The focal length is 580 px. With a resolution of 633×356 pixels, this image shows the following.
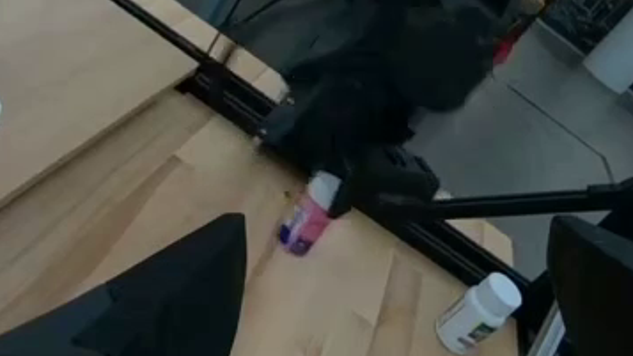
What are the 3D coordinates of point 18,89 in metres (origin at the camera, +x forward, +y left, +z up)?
(0.509, 0.256, 0.077)

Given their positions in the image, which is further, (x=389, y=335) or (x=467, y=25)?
(x=389, y=335)

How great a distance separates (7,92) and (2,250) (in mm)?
139

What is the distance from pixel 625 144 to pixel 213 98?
4.60 m

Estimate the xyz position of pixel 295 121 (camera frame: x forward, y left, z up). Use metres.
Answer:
(0.726, 0.025, 0.072)

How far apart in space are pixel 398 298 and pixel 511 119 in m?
3.78

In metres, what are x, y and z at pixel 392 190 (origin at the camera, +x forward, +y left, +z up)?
(0.441, -0.059, -0.009)

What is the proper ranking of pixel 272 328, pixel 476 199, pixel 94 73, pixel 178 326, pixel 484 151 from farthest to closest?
pixel 484 151 > pixel 476 199 > pixel 94 73 > pixel 272 328 > pixel 178 326

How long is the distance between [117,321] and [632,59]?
18.459ft

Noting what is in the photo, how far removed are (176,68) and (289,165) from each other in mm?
181

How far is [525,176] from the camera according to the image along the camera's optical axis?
11.519ft

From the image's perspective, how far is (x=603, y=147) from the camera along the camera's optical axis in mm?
4248

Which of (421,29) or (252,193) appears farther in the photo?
(252,193)

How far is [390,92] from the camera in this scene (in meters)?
0.44

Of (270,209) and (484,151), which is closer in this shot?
(270,209)

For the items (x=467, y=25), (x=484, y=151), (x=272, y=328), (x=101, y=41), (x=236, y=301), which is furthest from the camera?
(x=484, y=151)

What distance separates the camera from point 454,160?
313.9 centimetres

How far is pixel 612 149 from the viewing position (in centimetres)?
429.5

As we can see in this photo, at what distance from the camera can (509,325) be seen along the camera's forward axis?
2.437 ft

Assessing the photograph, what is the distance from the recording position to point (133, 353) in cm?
6.4

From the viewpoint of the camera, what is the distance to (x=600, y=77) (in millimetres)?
5008

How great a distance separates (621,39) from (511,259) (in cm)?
478.9

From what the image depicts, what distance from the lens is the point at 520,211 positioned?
68.3cm
